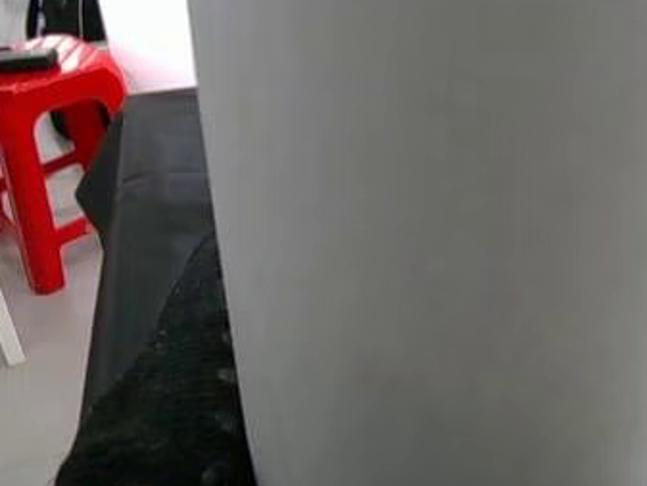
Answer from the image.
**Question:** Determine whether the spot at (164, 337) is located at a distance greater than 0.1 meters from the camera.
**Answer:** no

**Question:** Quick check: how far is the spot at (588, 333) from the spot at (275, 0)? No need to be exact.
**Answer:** about 0.03 meters

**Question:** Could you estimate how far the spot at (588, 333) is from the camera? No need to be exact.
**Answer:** about 0.05 meters

